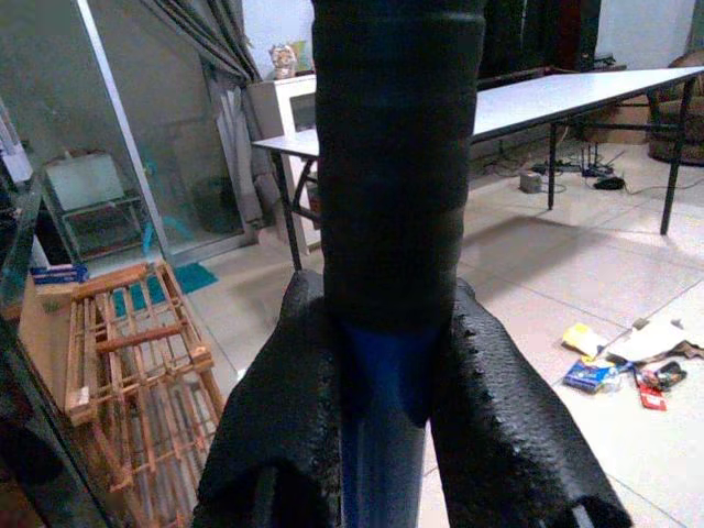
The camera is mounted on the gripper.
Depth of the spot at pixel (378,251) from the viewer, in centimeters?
6.5 centimeters
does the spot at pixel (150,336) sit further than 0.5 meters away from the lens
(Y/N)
Y
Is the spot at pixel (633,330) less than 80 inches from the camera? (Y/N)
Y
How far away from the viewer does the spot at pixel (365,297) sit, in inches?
2.7 inches
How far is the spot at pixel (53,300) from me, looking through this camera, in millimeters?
1180 millimeters
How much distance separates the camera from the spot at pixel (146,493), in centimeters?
107.4 centimeters
